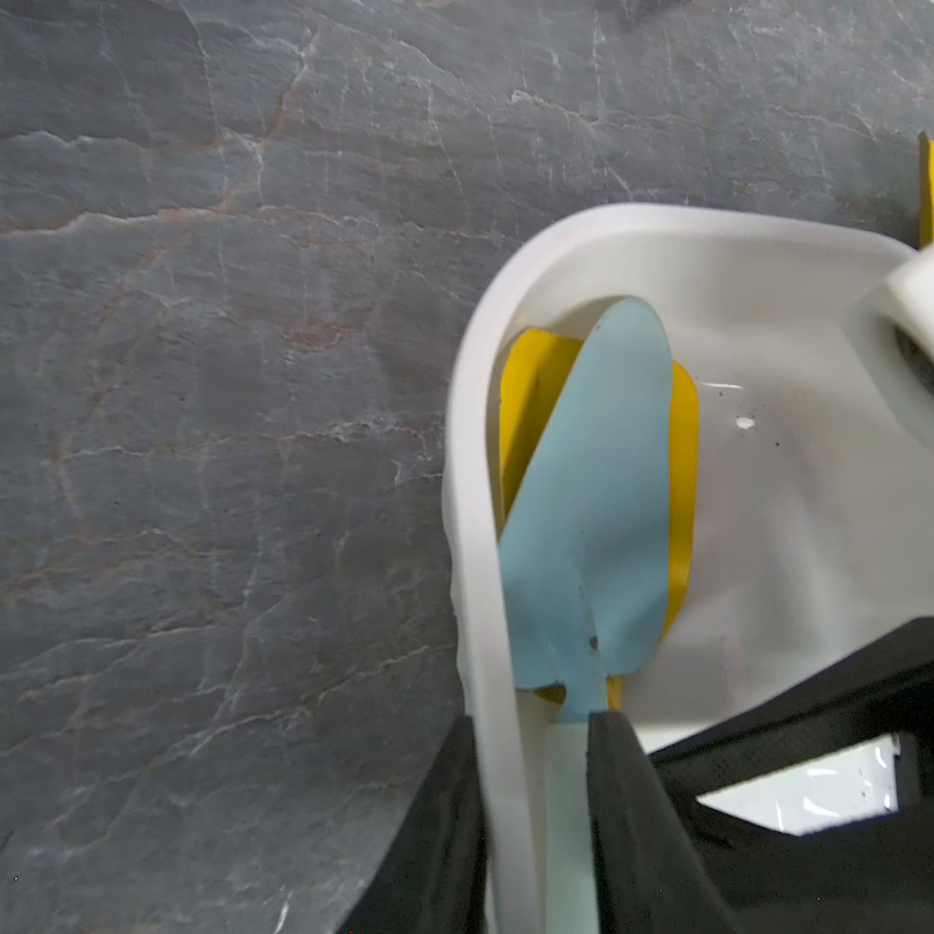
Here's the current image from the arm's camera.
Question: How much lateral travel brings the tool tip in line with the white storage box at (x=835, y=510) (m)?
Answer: right 0.113

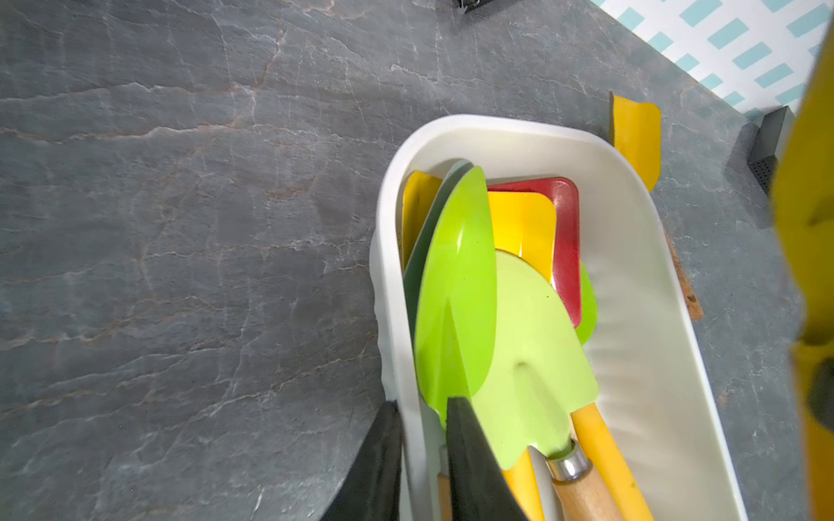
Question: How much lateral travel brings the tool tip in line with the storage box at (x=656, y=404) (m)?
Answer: right 0.144

